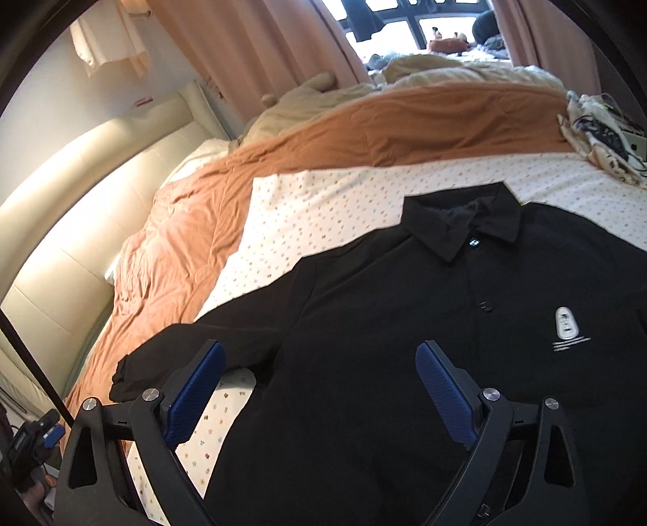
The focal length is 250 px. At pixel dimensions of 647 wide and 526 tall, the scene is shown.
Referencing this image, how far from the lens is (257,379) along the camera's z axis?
0.282 meters

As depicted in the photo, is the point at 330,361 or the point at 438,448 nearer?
the point at 438,448

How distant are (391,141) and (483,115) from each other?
0.863ft

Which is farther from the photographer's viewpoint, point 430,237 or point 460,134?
point 460,134

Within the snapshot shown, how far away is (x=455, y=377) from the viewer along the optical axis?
0.259 ft

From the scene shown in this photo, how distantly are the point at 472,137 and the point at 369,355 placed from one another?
56.8cm

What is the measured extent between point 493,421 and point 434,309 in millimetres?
203

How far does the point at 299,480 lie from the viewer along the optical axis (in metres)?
0.173

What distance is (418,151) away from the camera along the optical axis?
0.525m

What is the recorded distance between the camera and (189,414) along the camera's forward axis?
6.9 cm

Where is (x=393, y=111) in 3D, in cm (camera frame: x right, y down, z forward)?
(17.2, -38.9, 49.8)

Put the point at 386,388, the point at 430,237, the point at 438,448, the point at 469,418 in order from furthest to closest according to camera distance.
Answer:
the point at 430,237
the point at 386,388
the point at 438,448
the point at 469,418

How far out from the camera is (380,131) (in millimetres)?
525

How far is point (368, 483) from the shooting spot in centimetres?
15.4

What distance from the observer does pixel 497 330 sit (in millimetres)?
199

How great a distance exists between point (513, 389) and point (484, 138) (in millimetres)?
579

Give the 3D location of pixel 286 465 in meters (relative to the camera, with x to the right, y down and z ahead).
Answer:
(-0.033, 0.176, 0.188)

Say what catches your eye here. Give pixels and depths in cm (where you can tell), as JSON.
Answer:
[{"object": "black collared jacket", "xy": [404, 324], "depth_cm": 24.9}, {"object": "white chest logo", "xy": [566, 324]}, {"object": "beige duvet", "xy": [445, 73]}, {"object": "white floral sheet", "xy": [324, 202]}]
